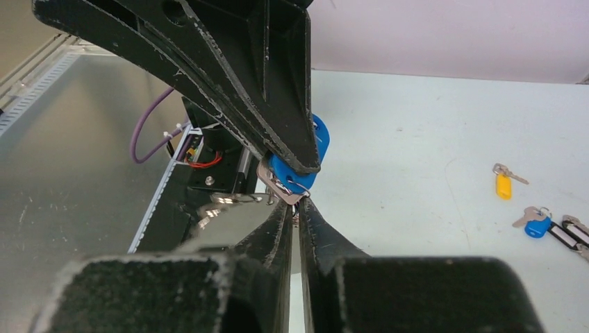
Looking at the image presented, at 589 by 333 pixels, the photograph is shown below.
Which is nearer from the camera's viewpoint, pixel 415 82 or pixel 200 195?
pixel 200 195

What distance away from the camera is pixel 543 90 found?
61.2cm

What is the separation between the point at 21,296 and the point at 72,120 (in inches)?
13.11

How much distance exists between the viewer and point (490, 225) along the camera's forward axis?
0.426 metres

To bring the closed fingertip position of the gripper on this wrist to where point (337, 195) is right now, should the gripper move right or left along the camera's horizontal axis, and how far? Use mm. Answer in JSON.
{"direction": "right", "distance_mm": 64}

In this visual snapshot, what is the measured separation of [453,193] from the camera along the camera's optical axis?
46.1cm

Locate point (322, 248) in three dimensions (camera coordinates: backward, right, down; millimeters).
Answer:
(-82, 7, 22)

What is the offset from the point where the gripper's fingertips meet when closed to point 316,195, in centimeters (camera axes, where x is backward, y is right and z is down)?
(-31.2, 3.0, 2.5)

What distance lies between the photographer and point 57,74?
2.174 feet

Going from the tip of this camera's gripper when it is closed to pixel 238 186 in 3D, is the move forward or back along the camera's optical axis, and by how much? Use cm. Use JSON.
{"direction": "forward", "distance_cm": 31.3}

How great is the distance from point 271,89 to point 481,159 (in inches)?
19.42

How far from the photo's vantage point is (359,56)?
701 mm

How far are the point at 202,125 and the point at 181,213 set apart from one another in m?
0.133

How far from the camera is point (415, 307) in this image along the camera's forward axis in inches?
1.22

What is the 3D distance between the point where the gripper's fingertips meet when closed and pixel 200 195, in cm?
34.0

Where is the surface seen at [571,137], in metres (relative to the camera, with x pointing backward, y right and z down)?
(-0.531, 0.492, -0.055)

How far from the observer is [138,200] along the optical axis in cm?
45.7

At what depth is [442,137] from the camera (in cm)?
53.3

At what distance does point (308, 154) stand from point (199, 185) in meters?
0.368

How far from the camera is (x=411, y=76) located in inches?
25.37

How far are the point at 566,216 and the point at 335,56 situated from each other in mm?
529

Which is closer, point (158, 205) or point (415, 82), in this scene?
point (158, 205)

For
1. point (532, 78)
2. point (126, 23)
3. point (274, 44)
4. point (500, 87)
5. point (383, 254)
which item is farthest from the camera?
point (532, 78)

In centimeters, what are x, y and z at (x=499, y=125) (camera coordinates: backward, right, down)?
(-55.0, 37.5, -7.8)

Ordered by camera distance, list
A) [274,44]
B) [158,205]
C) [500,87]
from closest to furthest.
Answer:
[274,44] → [158,205] → [500,87]

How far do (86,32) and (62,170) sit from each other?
49.6 centimetres

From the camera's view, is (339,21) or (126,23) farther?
(339,21)
